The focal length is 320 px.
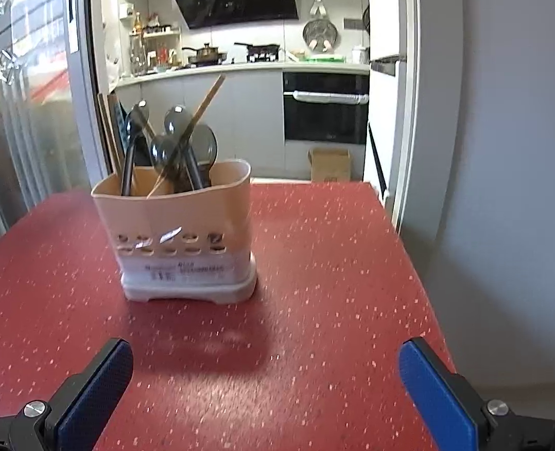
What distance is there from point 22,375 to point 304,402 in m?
0.285

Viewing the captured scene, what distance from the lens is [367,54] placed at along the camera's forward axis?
1.908 meters

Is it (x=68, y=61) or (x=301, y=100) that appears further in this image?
(x=301, y=100)

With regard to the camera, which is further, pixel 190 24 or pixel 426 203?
pixel 190 24

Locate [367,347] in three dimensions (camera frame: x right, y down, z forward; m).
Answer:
(0.084, 0.111, 0.267)

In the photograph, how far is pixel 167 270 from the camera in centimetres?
30.7

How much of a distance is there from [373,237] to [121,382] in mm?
394

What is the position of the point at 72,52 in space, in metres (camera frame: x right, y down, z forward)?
(-0.439, -0.393, 0.511)

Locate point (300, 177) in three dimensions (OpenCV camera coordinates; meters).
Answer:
(0.153, -0.322, 2.105)

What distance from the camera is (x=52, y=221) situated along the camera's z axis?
518mm

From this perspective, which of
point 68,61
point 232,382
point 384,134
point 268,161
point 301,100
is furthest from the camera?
point 268,161

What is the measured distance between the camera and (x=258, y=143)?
2.054 metres

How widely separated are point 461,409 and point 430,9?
46.1 cm

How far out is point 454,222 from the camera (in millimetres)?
470

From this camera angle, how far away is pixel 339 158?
5.940 ft

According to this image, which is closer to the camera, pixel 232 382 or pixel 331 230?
pixel 232 382

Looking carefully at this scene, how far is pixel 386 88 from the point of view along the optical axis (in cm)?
69.9

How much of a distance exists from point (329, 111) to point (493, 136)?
156.2cm

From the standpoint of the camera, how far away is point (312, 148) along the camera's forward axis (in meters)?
1.984

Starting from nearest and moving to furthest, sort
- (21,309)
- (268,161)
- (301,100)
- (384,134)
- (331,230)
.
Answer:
1. (21,309)
2. (331,230)
3. (384,134)
4. (301,100)
5. (268,161)

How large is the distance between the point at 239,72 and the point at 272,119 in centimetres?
37.7

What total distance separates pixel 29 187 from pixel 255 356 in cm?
92.6

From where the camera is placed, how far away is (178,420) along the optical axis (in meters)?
0.205
